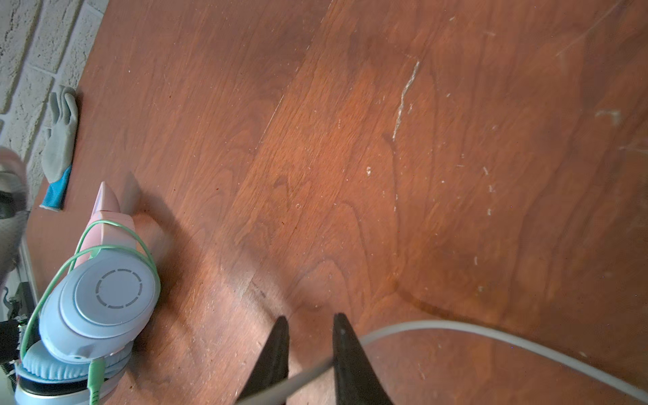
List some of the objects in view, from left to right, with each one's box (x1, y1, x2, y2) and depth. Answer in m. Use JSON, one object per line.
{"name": "light blue headphones", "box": [15, 220, 160, 405], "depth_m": 0.180}
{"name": "gray work glove", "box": [40, 86, 78, 211], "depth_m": 0.427}

